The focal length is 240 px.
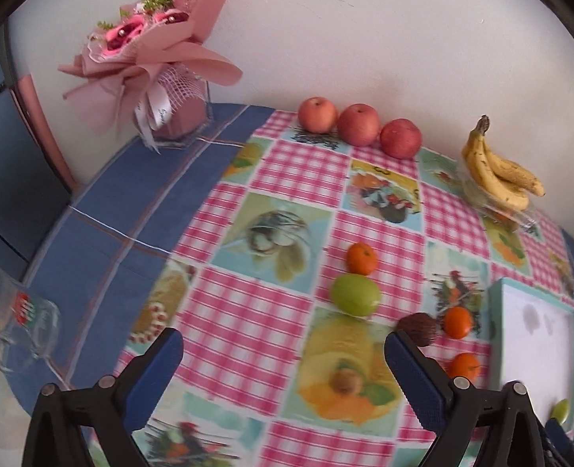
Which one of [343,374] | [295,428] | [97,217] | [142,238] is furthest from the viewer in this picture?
[97,217]

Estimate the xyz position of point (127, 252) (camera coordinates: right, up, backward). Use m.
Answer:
(-0.205, -0.019, -0.265)

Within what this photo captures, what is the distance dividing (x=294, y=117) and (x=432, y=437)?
55.4 cm

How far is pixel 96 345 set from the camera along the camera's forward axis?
191mm

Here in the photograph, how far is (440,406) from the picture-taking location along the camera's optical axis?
0.051m

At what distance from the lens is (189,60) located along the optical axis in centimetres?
23.6

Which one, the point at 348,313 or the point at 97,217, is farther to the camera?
the point at 97,217

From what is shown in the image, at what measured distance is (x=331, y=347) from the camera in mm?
211

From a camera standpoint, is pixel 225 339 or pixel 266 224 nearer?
pixel 225 339

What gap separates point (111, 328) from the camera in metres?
0.206

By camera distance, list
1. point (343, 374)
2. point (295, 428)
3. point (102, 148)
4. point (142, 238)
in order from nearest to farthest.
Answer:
point (295, 428) → point (343, 374) → point (142, 238) → point (102, 148)

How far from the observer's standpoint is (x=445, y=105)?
1.141 ft

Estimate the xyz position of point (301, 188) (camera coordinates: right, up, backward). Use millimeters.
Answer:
(20, 60, -325)

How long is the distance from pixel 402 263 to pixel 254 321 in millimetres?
182

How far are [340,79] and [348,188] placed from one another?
246 millimetres

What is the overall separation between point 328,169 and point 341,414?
312 millimetres

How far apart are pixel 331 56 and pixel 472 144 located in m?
0.292

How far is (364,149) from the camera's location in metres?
0.401

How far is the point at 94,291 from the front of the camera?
0.230 metres

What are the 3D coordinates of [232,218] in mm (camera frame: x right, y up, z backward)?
(-68, 19, -297)

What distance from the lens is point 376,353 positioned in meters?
0.206

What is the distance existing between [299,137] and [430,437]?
18.25 inches

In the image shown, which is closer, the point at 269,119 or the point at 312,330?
the point at 312,330
